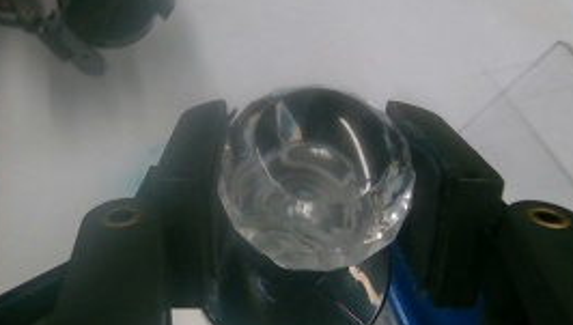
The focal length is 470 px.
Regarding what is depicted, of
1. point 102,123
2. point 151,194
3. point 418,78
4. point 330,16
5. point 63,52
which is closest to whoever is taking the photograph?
point 151,194

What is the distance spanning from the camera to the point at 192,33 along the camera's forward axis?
344 mm

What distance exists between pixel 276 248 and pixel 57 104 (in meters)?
0.27

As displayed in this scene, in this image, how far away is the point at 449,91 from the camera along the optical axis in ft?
1.12

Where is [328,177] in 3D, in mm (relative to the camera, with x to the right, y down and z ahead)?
(7, 3, 83)

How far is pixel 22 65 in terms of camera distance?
31.0cm

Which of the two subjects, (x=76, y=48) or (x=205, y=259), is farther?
(x=76, y=48)

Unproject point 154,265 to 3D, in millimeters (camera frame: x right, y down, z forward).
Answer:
(-17, 13, 62)

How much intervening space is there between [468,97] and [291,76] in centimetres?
12.8

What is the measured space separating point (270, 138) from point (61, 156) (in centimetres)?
23.2

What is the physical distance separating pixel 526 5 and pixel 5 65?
1.389 ft

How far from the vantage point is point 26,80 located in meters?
0.30

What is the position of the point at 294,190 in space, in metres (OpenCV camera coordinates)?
(0.001, 0.005, 0.081)

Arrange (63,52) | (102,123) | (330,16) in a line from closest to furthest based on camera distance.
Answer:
1. (63,52)
2. (102,123)
3. (330,16)

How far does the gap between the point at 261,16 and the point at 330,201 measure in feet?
1.01

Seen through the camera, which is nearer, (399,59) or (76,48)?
(76,48)

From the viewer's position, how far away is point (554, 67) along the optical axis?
0.24 m

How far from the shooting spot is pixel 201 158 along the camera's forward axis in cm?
8.2

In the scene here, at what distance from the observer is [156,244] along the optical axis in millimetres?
66

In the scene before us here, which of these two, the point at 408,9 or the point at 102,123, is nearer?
the point at 102,123

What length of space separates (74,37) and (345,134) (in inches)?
8.48

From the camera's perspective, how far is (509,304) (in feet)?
0.23

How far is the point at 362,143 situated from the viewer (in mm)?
86
